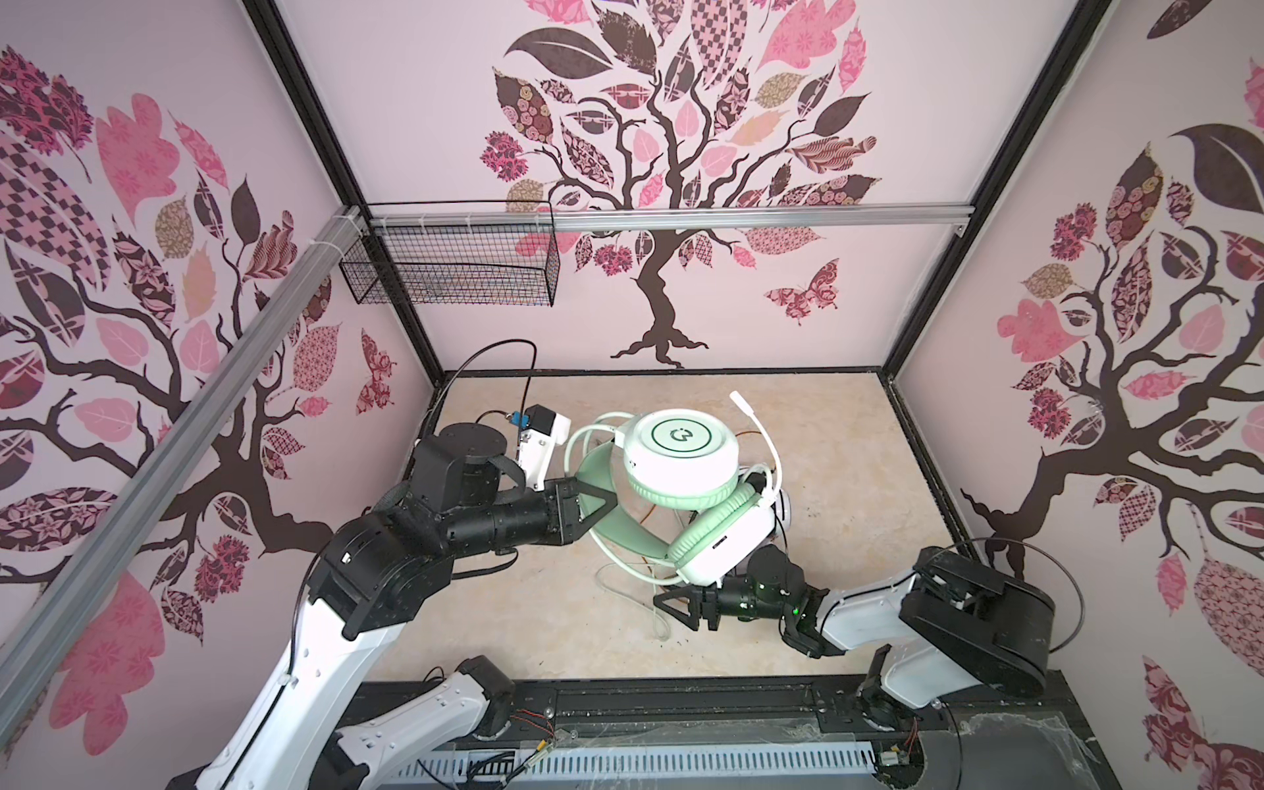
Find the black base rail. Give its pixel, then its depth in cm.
(717, 712), 77.0 cm
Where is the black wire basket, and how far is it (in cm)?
(521, 268), 82.5 cm
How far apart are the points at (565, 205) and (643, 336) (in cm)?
37.2
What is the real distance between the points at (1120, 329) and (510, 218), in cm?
100.4
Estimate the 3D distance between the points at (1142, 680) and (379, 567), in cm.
97.1
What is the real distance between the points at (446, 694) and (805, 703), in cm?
53.8
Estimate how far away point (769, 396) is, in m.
1.188
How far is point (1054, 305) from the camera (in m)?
0.782
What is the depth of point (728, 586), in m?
0.729
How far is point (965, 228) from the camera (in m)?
0.946
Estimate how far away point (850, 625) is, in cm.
59.7
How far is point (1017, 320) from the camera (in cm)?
86.0
